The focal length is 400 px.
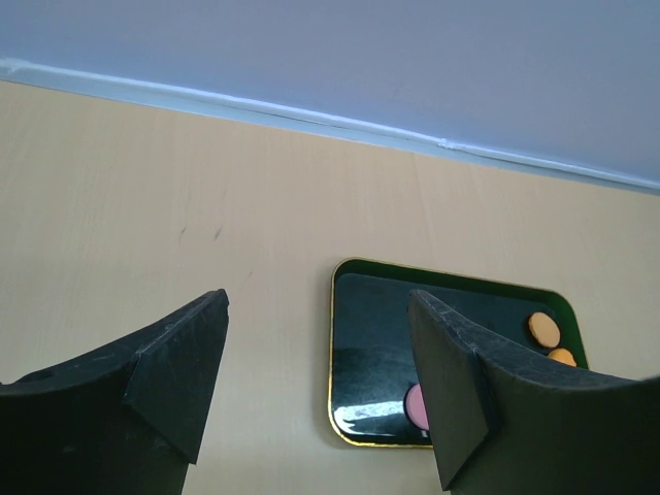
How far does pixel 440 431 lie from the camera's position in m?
0.110

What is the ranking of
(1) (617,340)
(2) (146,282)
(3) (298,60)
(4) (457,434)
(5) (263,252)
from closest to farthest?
(4) (457,434) < (2) (146,282) < (5) (263,252) < (3) (298,60) < (1) (617,340)

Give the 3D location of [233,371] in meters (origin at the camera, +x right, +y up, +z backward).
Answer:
(-0.088, -0.105, -0.359)

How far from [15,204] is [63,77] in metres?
0.170

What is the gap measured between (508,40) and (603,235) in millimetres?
334

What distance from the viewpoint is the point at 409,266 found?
0.446 metres

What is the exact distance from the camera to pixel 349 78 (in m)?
0.486

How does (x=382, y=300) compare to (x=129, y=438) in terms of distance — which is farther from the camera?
(x=382, y=300)

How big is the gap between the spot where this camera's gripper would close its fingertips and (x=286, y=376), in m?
0.244

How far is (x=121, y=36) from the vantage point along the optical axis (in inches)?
16.54

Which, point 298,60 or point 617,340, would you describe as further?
point 617,340

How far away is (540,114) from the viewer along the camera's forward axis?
0.555m

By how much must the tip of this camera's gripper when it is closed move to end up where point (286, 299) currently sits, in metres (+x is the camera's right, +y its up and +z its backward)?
(-0.041, -0.030, -0.253)

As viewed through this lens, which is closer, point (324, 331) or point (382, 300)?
point (324, 331)

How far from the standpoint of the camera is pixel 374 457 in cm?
36.4

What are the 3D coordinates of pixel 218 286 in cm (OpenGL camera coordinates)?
(-11.0, -3.2, -38.8)

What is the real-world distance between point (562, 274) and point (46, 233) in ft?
1.948

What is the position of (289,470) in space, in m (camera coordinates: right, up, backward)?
(-0.037, -0.183, -0.338)

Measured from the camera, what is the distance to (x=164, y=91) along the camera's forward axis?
47.4 cm

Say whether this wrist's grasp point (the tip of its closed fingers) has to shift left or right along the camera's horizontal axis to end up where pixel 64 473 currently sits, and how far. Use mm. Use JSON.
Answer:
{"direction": "left", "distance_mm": 37}

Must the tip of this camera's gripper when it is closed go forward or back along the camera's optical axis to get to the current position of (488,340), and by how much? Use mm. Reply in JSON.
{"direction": "back", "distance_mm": 57}

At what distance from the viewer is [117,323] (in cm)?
34.7

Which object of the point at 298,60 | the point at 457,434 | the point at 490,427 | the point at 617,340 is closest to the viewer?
the point at 490,427

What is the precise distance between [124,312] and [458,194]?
42.1cm

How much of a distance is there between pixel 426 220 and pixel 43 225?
0.405 m

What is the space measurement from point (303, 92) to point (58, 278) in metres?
0.338

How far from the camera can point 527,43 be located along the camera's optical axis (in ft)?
1.478
